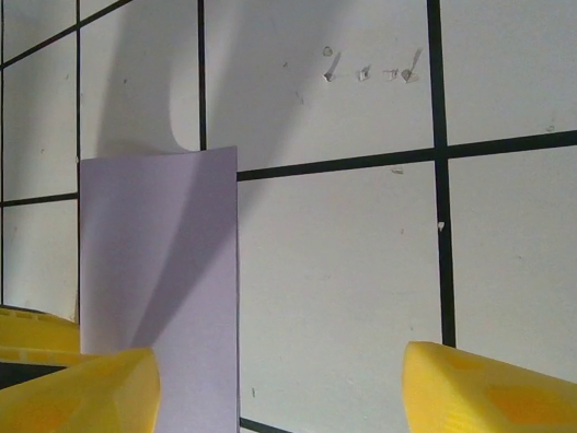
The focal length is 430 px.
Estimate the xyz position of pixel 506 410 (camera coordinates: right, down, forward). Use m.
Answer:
(0.035, 0.031, 0.071)

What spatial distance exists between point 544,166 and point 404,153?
0.039 m

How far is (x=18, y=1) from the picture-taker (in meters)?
0.287

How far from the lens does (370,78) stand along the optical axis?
14.6 cm

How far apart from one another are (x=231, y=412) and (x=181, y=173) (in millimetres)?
106

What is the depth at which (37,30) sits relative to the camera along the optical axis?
10.67 inches

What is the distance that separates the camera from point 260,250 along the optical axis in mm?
171

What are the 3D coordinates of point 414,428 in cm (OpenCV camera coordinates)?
(2.6, 4.3, 9.0)

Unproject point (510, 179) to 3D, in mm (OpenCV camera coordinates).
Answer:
(62, -10, 123)

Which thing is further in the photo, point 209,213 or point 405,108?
point 209,213

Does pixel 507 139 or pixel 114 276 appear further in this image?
pixel 114 276

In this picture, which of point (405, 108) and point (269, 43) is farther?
point (269, 43)

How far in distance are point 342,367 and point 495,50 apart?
111mm

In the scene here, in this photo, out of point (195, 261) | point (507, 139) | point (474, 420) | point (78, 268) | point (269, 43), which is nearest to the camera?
point (474, 420)

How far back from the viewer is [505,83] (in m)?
0.124

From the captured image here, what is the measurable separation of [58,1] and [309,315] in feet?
0.812

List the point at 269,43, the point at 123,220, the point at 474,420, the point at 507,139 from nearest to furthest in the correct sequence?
the point at 474,420
the point at 507,139
the point at 269,43
the point at 123,220

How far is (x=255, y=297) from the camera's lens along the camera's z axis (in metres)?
0.172

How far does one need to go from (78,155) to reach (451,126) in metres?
0.204

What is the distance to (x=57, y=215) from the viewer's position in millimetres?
255

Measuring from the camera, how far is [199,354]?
188 millimetres

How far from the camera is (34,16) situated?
27.4 centimetres

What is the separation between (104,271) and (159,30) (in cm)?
12.8
